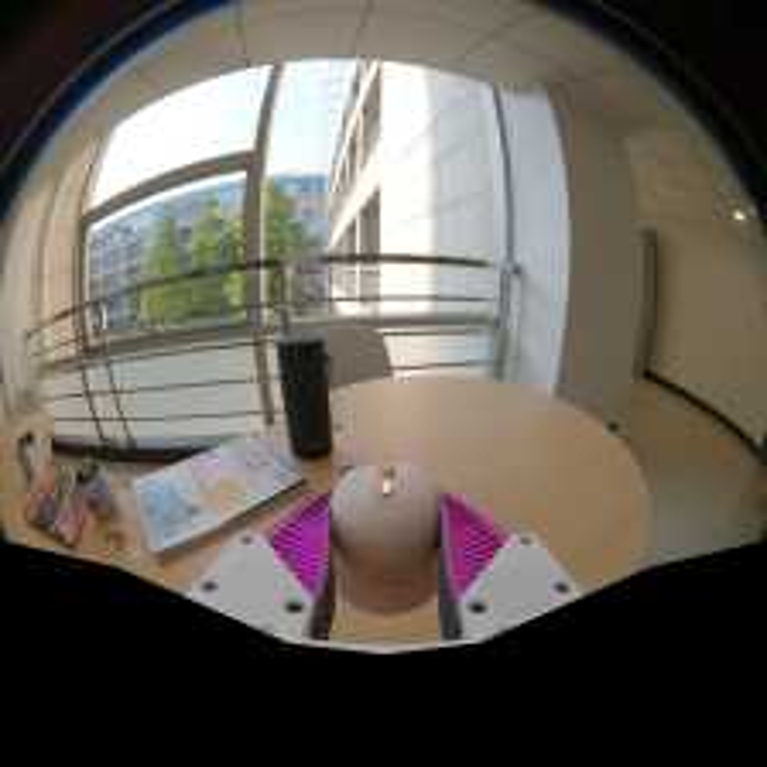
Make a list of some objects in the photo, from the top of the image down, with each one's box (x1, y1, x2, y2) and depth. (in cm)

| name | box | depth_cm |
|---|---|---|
| white chair | [318, 325, 394, 387] | 124.7 |
| black bottle | [277, 336, 332, 459] | 45.7 |
| magazine | [134, 435, 305, 558] | 35.6 |

